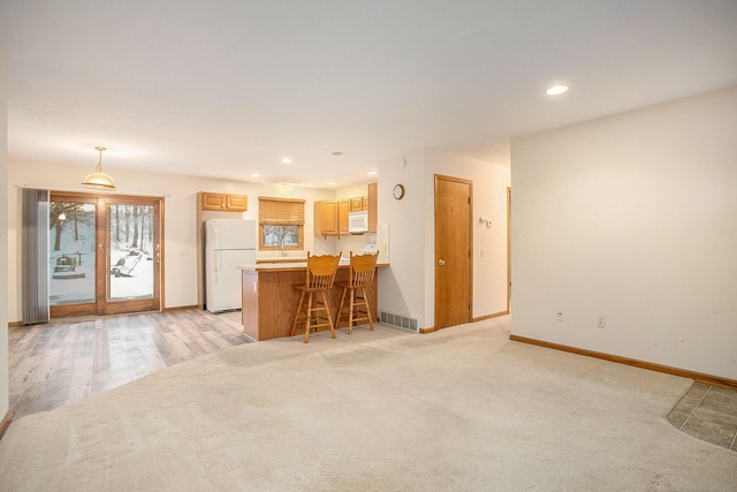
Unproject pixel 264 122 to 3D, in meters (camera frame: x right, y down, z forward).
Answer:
(-1.07, -1.27, 3.91)

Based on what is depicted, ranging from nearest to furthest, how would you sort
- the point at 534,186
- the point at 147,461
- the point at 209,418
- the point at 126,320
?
the point at 147,461 < the point at 209,418 < the point at 534,186 < the point at 126,320

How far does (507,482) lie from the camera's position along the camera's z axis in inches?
73.2

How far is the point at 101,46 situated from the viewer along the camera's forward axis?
239 cm

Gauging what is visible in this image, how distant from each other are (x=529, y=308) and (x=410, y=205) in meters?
1.96

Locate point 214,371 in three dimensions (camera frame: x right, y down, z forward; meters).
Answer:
(-1.41, 1.15, 3.49)

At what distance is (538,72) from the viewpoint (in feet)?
9.09

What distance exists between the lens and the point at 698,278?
3234 mm

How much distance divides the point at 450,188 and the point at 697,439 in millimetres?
3679

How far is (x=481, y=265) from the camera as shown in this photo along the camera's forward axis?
18.7 ft

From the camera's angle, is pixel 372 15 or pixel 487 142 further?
pixel 487 142

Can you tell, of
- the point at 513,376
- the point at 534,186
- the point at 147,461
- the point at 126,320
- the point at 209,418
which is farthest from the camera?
the point at 126,320

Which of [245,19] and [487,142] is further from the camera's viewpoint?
[487,142]

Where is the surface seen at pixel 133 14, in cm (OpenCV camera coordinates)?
(-128, -126, 206)

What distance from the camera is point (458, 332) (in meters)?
4.97

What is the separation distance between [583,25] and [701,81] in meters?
1.56

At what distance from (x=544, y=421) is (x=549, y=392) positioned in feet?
1.81

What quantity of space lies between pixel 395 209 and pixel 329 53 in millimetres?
3072

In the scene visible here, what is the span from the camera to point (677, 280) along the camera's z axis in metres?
3.34

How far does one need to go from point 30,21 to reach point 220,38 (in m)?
1.00

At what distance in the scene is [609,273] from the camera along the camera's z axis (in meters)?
3.76

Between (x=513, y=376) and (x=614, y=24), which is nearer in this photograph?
(x=614, y=24)

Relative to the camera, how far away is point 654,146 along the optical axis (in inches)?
136
